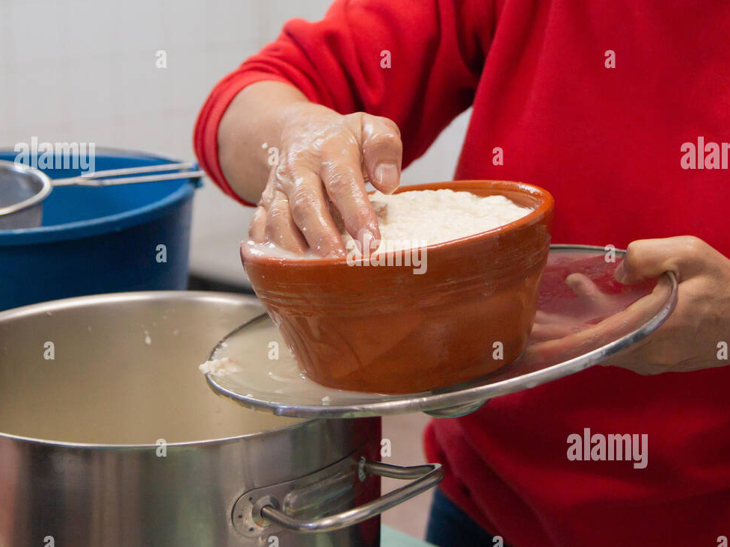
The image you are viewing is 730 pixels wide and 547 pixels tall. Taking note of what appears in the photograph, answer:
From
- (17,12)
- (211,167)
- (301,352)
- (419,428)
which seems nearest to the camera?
(301,352)

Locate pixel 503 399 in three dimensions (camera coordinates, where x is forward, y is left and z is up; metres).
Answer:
(0.95, -0.14, -0.13)

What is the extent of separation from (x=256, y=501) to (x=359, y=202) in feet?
0.72

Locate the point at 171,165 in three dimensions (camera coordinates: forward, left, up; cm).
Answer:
(118, 24, 13)

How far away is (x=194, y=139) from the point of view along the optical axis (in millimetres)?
1020

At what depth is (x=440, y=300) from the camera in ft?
2.00

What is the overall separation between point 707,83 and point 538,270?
326mm

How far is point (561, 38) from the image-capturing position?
93 cm

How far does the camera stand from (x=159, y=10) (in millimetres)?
2745

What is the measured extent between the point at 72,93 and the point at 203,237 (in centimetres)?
68

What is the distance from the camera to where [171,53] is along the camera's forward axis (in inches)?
111

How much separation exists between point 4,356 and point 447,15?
563 mm

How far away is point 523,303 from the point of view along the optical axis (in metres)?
0.66

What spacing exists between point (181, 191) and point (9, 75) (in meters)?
1.58

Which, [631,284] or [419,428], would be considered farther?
[419,428]

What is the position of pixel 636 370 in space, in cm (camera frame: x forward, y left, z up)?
(78, -23, -8)

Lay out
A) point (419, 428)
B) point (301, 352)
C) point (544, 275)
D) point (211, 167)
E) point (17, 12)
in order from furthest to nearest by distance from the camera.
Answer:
point (419, 428), point (17, 12), point (211, 167), point (544, 275), point (301, 352)

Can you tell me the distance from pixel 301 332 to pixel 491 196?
200 mm

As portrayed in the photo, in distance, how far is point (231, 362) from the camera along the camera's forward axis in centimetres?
73

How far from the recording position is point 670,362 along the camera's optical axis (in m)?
0.75

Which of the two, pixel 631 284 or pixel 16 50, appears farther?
pixel 16 50

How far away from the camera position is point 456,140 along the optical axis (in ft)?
9.39
